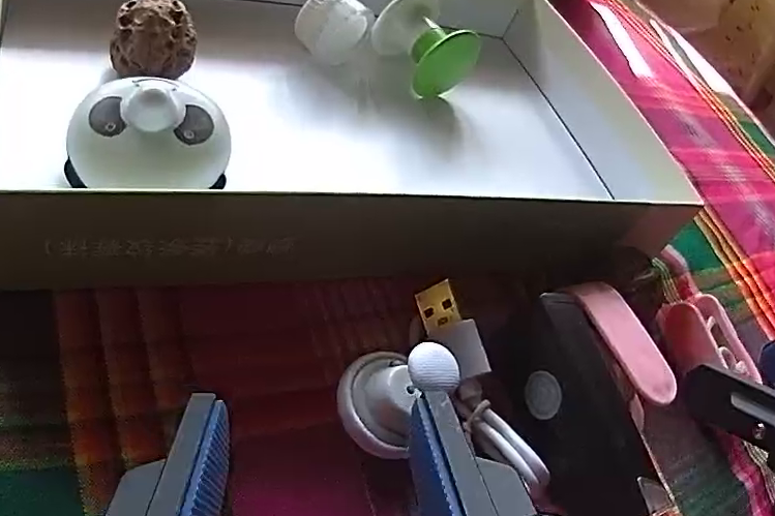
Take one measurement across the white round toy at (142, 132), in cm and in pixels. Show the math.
Physical span ≈ 4.4 cm
Endpoints: (67, 132), (229, 132)
Apparent span = 229 - 67 = 162 px
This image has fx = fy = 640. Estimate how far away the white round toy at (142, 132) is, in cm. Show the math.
Depth = focal length × physical span / apparent span = 640 × 4.4 / 162 = 17.4 cm
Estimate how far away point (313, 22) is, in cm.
22.6
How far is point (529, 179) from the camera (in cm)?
23.5
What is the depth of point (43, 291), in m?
0.145
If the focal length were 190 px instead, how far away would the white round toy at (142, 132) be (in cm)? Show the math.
Depth = focal length × physical span / apparent span = 190 × 4.4 / 162 = 5.2 cm
